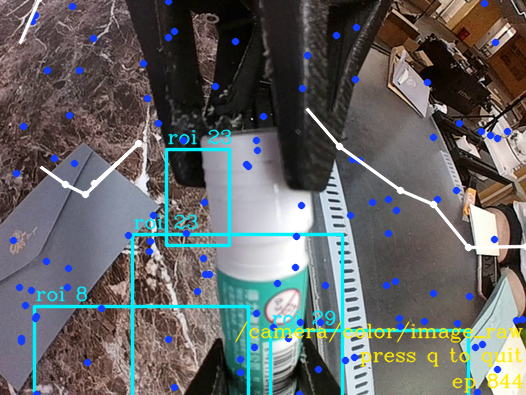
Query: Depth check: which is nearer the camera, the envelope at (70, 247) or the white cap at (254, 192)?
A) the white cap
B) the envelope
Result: A)
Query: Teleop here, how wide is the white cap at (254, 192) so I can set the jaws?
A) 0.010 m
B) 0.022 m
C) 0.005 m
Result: B)
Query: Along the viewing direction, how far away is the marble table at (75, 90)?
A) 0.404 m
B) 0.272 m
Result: B)
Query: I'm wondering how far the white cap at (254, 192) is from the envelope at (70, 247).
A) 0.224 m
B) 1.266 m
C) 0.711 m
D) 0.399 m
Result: A)
